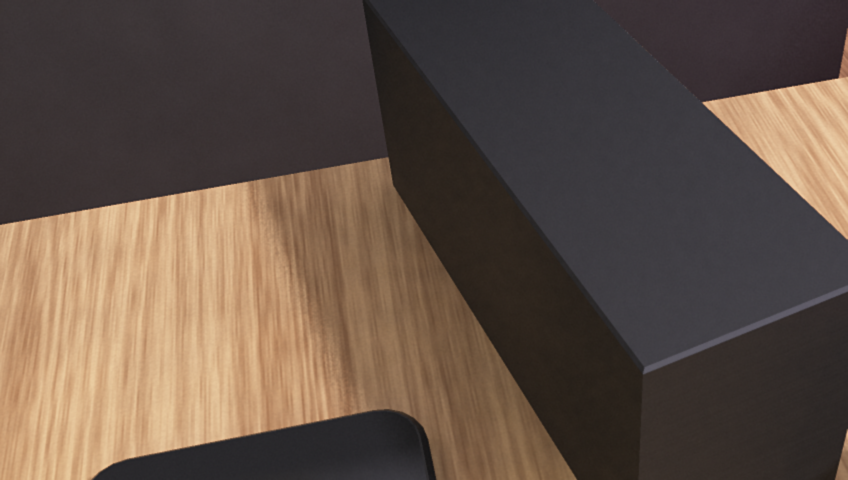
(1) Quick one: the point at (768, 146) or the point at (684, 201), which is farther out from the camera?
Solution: the point at (768, 146)
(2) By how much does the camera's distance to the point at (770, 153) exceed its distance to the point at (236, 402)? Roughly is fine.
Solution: 4 centimetres
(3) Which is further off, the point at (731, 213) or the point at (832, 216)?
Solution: the point at (832, 216)
